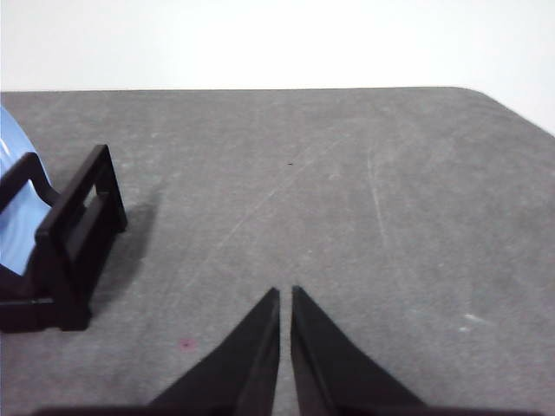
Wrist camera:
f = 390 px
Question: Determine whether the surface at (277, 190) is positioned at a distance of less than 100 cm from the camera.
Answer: yes

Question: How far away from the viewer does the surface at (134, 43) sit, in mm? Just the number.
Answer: 645

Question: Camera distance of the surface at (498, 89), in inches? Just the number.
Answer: 28.7

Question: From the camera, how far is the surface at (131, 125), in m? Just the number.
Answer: 0.552

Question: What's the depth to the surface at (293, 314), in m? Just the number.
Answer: 0.101

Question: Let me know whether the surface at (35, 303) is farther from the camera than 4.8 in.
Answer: yes

